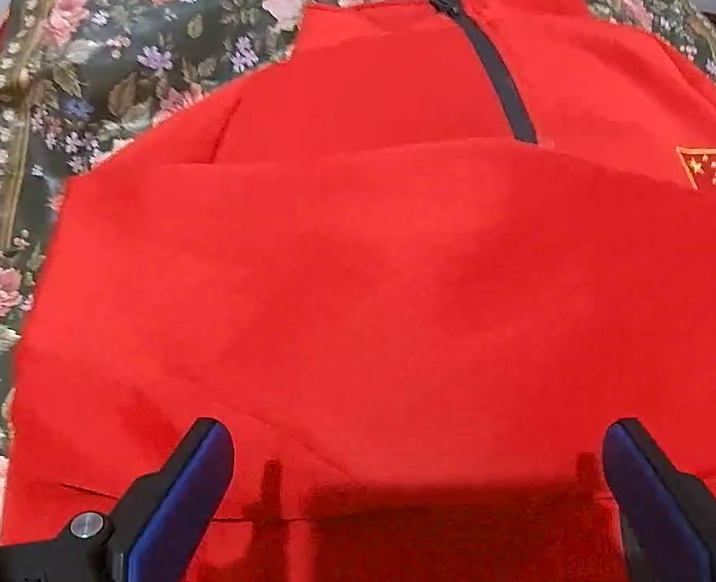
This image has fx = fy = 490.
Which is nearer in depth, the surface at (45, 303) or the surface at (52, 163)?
the surface at (45, 303)
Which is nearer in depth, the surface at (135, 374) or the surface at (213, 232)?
the surface at (135, 374)
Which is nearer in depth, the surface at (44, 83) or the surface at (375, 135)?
the surface at (375, 135)
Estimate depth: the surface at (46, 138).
32.7 centimeters
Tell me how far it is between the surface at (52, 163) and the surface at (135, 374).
25.7 centimeters
